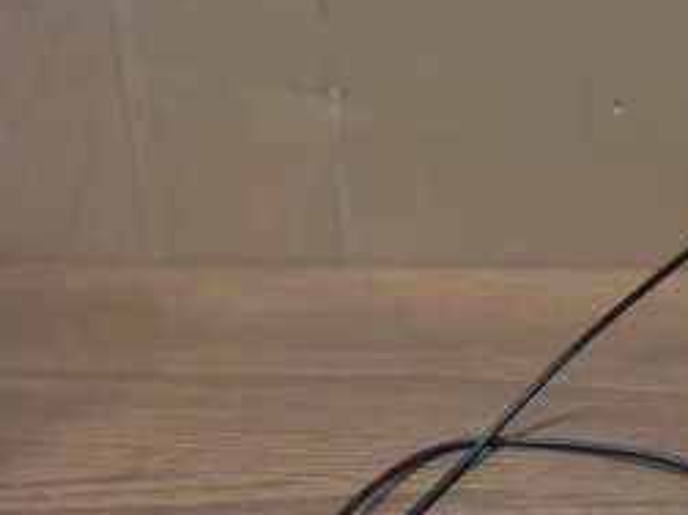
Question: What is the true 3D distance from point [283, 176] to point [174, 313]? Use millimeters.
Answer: Looks like 125 mm.

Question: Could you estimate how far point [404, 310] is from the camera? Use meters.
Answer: About 0.576 m from the camera.

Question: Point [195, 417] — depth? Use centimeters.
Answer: Somewhere near 48.3 cm.

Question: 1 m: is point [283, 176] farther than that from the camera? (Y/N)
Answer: N

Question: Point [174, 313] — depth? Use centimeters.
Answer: Roughly 60.6 cm from the viewpoint.

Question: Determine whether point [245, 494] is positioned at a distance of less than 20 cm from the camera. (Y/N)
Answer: N

